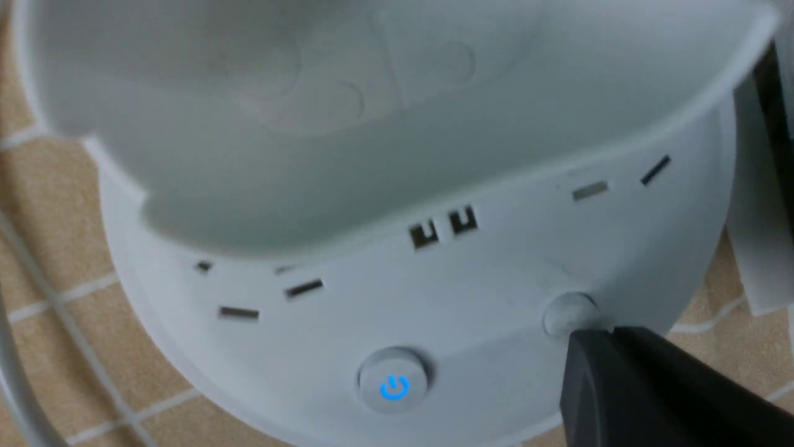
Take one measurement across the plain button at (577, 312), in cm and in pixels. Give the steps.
Real size ≈ 1.3 cm
Endpoints: (542, 323), (597, 306)
Size in pixels = √((597 − 542)² + (323 − 306)²) = 58 px
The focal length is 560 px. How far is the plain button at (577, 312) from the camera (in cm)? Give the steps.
Distance from the camera = focal length × real size / size in pixels = 560 × 1.3 / 58 = 12.6 cm
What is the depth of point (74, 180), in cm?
12.9
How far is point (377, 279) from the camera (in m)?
0.115
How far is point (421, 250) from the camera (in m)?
0.115
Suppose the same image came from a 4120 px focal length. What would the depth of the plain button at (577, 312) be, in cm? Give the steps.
Distance from the camera = focal length × real size / size in pixels = 4120 × 1.3 / 58 = 92.3 cm
